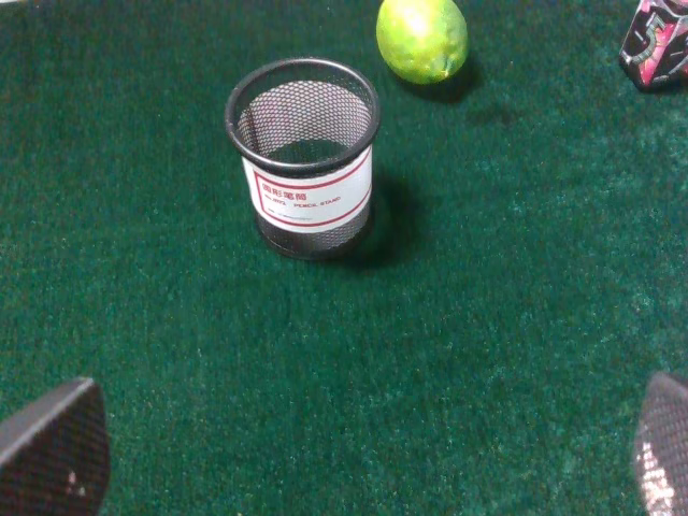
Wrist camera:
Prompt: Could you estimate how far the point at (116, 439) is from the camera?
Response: About 36.8 centimetres from the camera.

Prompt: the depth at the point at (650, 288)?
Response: I'd say 41.7 centimetres.

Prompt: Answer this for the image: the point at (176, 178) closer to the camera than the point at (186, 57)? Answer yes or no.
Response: Yes.

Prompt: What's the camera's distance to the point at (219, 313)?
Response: It's 41.1 centimetres away.

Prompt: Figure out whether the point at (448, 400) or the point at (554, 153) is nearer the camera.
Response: The point at (448, 400) is the nearer one.

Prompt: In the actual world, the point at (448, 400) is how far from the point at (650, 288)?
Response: Roughly 15.3 centimetres.

